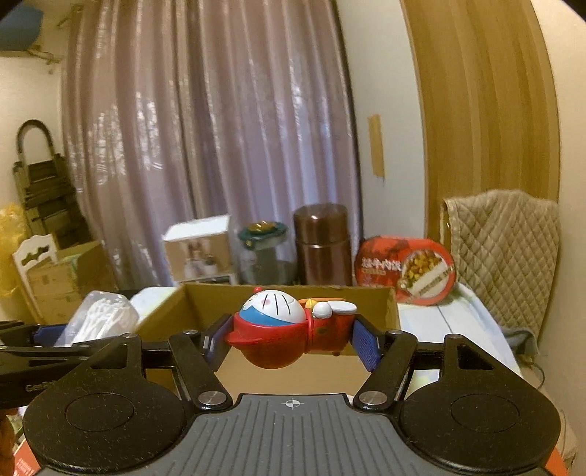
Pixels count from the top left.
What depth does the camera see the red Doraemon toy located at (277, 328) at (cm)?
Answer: 11.8 cm or so.
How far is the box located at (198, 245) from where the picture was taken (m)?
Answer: 0.498 m or so.
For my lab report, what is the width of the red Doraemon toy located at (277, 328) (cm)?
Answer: About 3.3 cm across.
